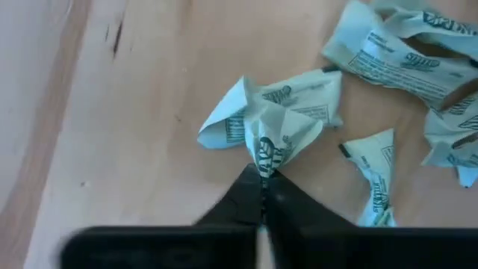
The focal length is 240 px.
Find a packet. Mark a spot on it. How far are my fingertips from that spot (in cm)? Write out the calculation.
Where the fingertips would meet: at (263, 179), depth: about 11.0 cm
Packet: at (274, 116), depth: about 9.1 cm
Forward = object depth - fingertip depth = 9.1 - 11.0 = -1.9 cm
Right of the fingertips: about 0.3 cm
Down from the fingertips: about -2.7 cm
Total distance = sqrt(forward^2 + right^2 + down^2) = sqrt((-1.9)^2 + 0.3^2 + (-2.7)^2) = 3.3 cm
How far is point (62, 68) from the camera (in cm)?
8.7
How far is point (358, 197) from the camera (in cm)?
10.9
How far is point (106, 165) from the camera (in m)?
0.096
